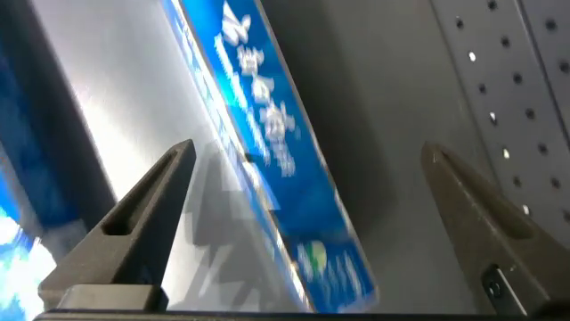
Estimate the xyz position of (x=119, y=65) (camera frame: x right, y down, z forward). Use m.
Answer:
(-0.087, -0.050, 0.157)

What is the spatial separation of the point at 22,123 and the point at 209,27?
90 mm

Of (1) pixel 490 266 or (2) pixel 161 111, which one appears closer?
(1) pixel 490 266

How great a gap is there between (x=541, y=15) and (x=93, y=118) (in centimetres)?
24.9

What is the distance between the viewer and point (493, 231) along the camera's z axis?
0.268 feet

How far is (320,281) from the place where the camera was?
0.139 metres

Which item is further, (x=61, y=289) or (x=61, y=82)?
(x=61, y=82)

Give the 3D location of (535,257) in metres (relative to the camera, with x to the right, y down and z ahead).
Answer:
(0.065, 0.025, 0.075)

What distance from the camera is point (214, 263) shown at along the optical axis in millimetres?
160

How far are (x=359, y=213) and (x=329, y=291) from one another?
69 mm

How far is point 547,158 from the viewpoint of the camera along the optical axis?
18.7 centimetres

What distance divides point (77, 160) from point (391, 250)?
0.194 m

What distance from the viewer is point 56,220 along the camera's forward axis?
0.123 m

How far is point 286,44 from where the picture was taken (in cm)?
18.7

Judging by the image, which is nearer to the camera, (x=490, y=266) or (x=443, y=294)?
(x=490, y=266)

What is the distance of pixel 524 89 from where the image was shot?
184 millimetres

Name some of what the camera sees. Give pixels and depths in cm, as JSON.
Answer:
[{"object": "blue toothpaste box", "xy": [266, 134], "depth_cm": 13.6}]

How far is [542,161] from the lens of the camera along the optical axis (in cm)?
18.9
